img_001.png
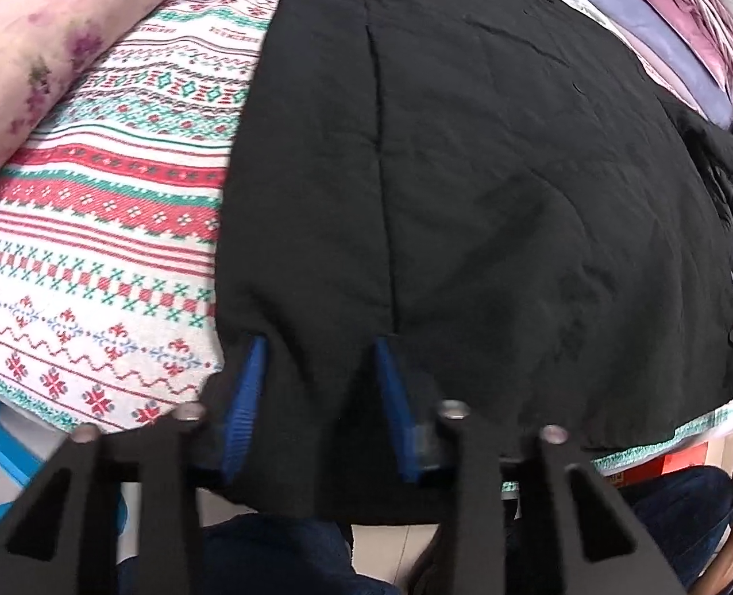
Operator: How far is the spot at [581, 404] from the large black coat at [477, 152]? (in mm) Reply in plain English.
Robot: Looks like 163 mm.
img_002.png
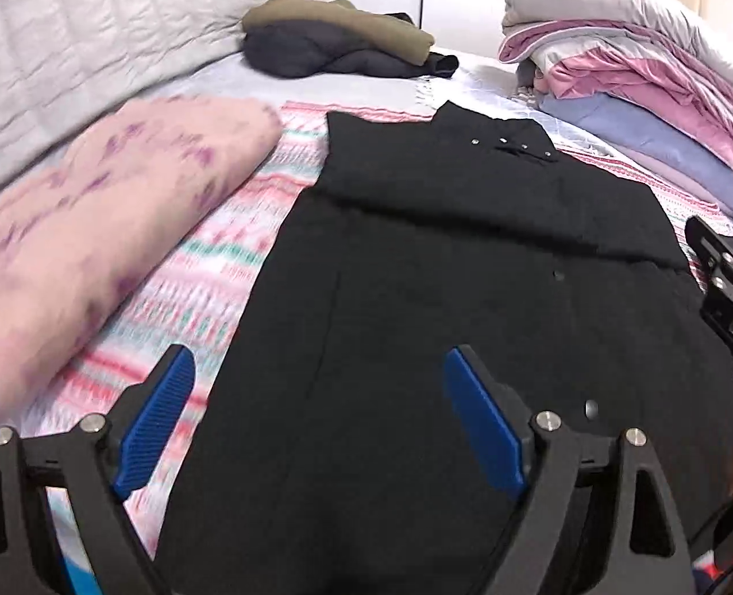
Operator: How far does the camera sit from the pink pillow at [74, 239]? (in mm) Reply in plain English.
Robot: Close to 215 mm.
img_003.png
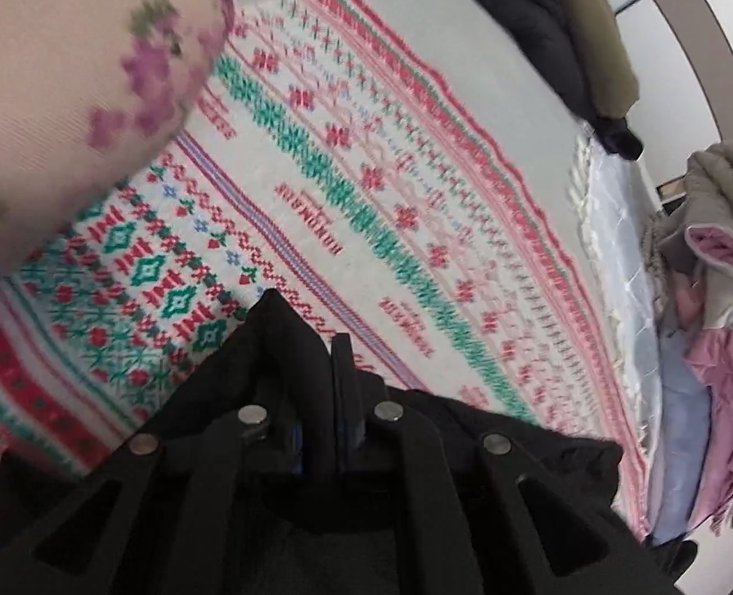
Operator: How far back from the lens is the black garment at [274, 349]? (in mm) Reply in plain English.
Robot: Roughly 104 mm from the viewpoint.
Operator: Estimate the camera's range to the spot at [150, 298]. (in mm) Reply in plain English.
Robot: About 110 mm.
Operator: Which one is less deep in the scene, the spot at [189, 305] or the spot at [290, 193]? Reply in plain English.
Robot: I'd say the spot at [189, 305].
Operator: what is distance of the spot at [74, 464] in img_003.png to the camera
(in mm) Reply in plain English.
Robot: About 82 mm from the camera.
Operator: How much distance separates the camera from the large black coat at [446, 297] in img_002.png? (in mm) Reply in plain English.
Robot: The camera is 315 mm from the large black coat at [446, 297] in img_002.png.
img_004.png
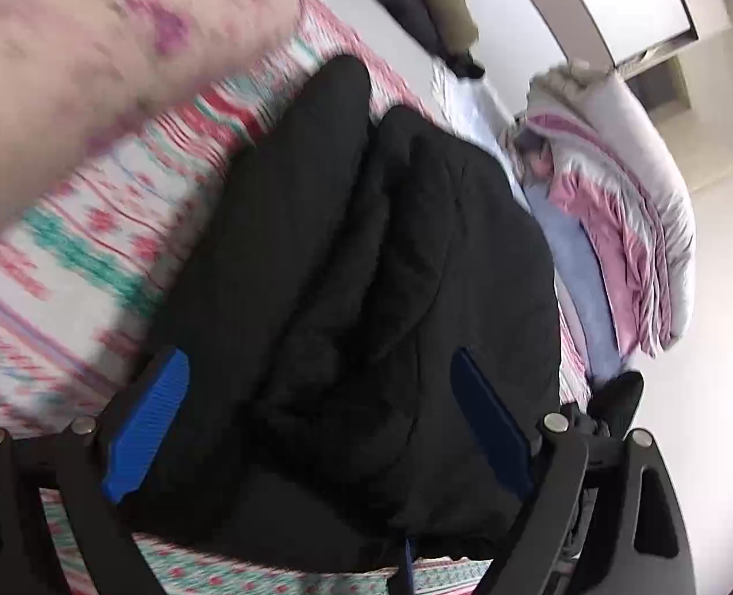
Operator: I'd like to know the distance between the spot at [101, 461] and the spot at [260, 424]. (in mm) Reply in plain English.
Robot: Best guess: 93 mm.
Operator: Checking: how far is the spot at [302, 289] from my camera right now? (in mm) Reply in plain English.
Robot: It's roughly 172 mm from the lens.
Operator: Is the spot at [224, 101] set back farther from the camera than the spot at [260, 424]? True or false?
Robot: True
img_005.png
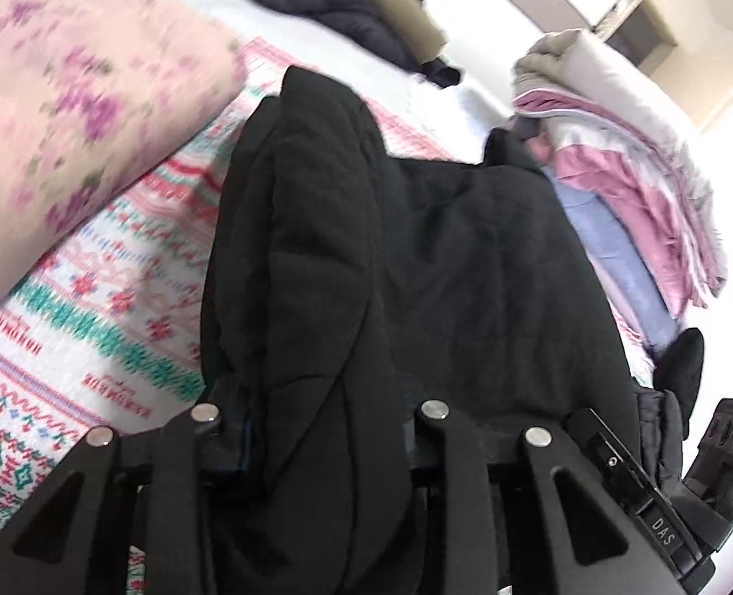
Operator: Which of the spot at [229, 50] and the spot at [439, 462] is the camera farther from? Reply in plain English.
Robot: The spot at [229, 50], it's more distant.
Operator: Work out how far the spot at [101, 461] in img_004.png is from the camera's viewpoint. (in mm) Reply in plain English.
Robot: Depth: 53 mm.
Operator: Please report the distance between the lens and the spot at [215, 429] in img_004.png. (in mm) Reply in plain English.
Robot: The camera is 132 mm from the spot at [215, 429] in img_004.png.
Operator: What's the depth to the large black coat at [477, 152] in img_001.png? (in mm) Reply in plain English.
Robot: It's 202 mm away.
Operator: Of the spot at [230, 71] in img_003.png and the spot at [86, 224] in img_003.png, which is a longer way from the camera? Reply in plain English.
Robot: Looks like the spot at [230, 71] in img_003.png.
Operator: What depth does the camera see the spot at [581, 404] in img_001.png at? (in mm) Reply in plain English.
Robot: Maybe 165 mm.
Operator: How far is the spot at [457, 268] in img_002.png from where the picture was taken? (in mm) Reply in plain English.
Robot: Roughly 341 mm.
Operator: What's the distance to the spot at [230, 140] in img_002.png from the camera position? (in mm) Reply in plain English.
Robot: It's about 385 mm away.
